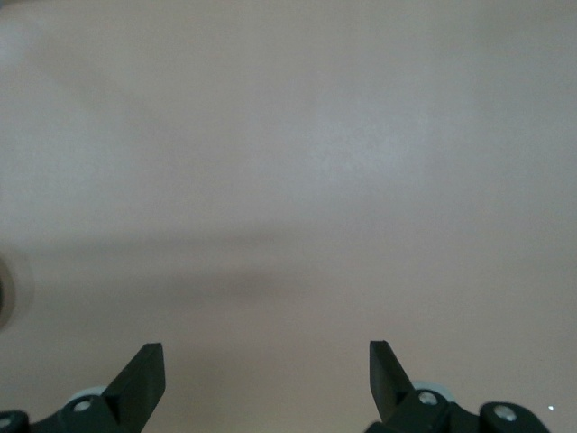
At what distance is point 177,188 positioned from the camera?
24.94 inches

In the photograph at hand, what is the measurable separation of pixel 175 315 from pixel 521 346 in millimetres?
649

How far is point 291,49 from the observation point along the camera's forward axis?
602 mm

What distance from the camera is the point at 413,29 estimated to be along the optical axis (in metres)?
0.59

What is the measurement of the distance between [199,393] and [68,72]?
0.64 m

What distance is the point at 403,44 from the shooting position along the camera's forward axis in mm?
594

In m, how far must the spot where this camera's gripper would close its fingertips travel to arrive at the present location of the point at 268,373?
0.55

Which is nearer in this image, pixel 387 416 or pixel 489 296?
pixel 387 416

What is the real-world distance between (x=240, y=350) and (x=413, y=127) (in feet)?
1.69

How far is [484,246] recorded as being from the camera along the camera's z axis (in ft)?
2.05

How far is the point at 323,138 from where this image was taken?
0.61 m

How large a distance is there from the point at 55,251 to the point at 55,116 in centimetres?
24.8

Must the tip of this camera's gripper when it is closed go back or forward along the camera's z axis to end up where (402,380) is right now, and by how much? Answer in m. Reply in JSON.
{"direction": "back", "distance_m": 0.049}

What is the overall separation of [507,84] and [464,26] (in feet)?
0.40

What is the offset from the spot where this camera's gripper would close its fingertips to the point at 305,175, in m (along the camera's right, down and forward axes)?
(0.037, -0.135, 0.459)

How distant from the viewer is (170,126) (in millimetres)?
622

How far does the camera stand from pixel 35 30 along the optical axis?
2.012 feet

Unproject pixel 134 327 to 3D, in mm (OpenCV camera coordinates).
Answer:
(-298, 210, 663)

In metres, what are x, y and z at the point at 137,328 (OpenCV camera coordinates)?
(-0.293, 0.212, 0.663)

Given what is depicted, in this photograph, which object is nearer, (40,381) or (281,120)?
(281,120)

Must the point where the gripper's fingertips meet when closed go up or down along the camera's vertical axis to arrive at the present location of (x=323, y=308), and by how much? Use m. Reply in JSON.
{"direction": "down", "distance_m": 0.107}

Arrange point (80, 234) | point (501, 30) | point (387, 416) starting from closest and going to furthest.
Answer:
point (387, 416) < point (501, 30) < point (80, 234)

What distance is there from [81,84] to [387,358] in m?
0.70

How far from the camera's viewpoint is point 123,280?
0.65 meters

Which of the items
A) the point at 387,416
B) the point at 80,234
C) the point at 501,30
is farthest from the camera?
the point at 80,234

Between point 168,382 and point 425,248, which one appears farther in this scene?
point 168,382

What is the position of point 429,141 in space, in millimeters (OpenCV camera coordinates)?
(243, -135, 609)
